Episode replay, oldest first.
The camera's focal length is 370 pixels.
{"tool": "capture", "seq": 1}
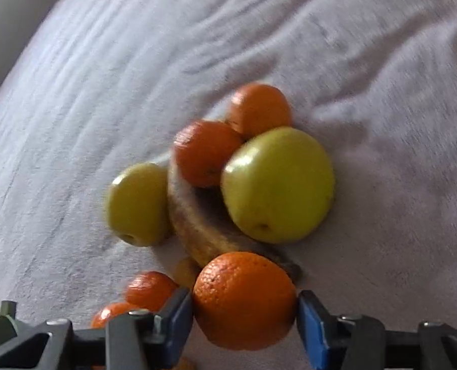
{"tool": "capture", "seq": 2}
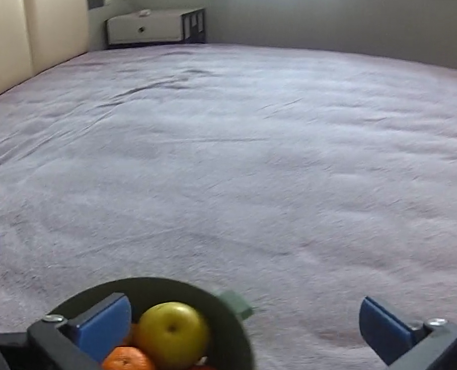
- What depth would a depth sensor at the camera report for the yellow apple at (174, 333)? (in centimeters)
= 27.5
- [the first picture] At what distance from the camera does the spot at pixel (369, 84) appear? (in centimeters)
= 23.9
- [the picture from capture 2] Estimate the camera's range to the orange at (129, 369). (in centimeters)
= 24.3
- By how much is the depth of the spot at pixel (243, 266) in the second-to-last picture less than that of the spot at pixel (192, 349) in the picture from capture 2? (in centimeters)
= 14.1
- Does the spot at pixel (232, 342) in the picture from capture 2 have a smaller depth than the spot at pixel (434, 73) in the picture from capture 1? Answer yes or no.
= No
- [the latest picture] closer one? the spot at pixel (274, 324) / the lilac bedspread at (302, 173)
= spot at pixel (274, 324)
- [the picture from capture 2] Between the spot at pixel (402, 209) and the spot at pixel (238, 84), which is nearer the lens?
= spot at pixel (402, 209)
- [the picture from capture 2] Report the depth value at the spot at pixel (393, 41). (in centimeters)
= 198.7
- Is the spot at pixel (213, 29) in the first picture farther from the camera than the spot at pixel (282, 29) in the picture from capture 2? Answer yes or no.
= No
